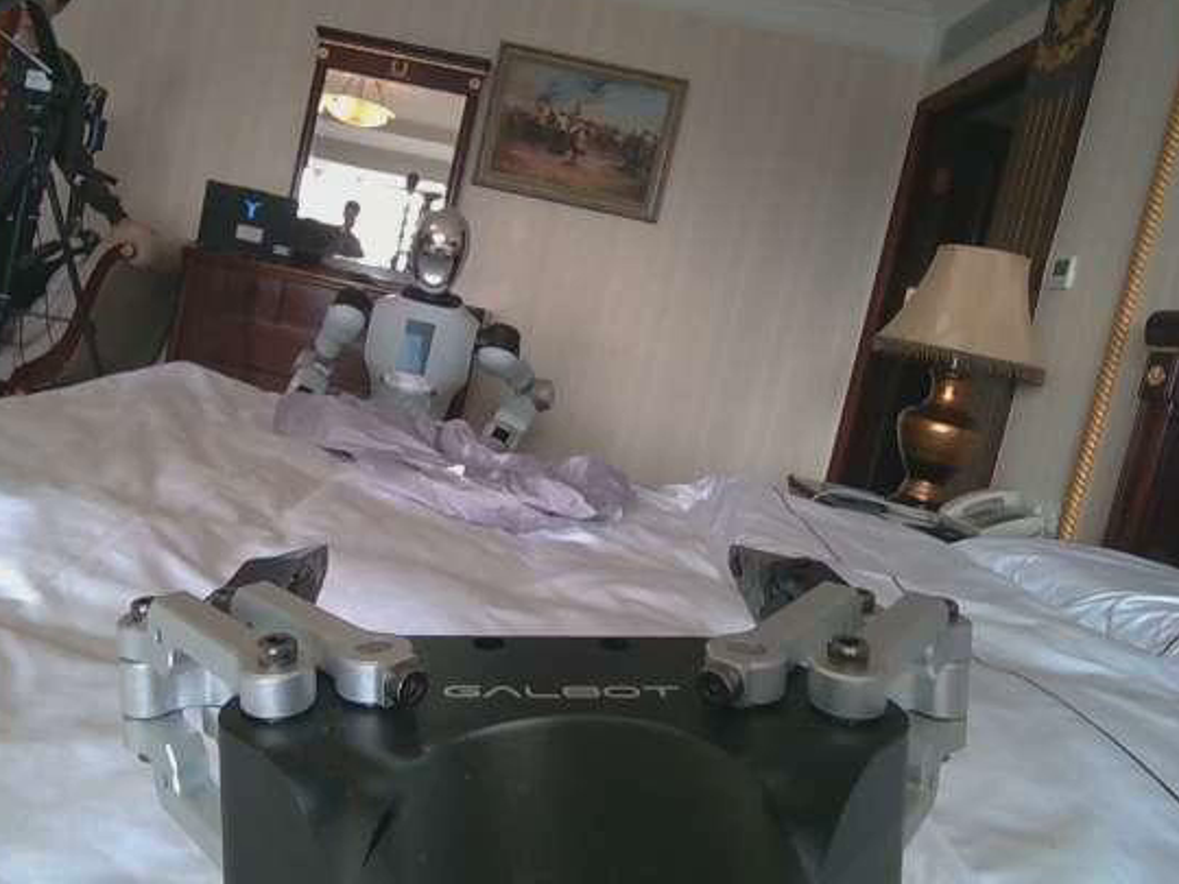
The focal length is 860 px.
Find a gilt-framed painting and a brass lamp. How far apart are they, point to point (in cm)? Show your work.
Gilt-framed painting: pixel (579, 132), depth: about 361.8 cm
Brass lamp: pixel (963, 321), depth: about 222.3 cm
Offset in the image plane: about 122.8 cm
Depth offset = 361.8 - 222.3 = 139.5 cm
Distance = sqrt(offset in the image plane^2 + depth offset^2) = sqrt(122.8^2 + 139.5^2) = 185.8 cm
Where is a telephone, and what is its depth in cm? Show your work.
Pixel: (1007, 514)
Opposite edges: (942, 512), (1049, 512)
Size in pixels = 1049 - 942 = 107 px
Physical size: about 24.0 cm
Distance from the camera = focal length * physical size / size in pixels = 860 * 24.0 / 107 = 192.9 cm
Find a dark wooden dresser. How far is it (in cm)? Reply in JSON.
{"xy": [1151, 522], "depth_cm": 176.3}
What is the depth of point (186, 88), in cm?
367.6
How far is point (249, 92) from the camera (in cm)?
366.5
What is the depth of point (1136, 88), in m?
2.19
